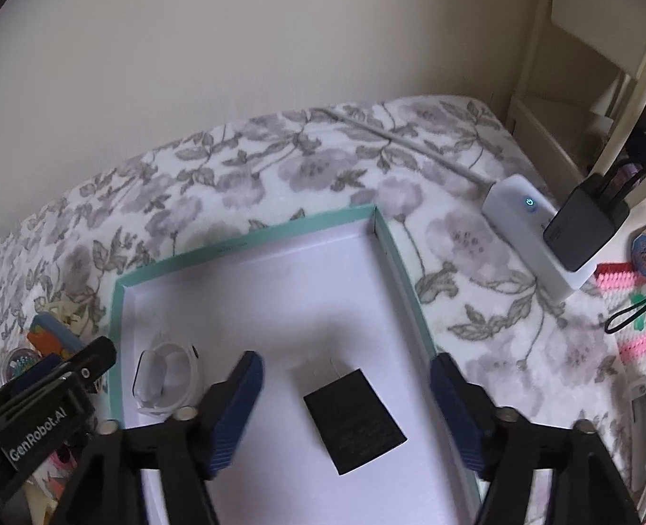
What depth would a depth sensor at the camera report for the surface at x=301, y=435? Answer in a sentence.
From the lens, the surface at x=301, y=435 is about 16.4 cm away.
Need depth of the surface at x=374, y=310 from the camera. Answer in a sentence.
Looking through the camera, the surface at x=374, y=310 is about 20.2 cm away.
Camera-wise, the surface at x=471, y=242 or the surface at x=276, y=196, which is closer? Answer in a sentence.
The surface at x=471, y=242 and the surface at x=276, y=196 differ in depth, and the closer of them is the surface at x=471, y=242.
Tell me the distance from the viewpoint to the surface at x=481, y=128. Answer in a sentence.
The z-distance from the camera to the surface at x=481, y=128 is 30.3 cm.
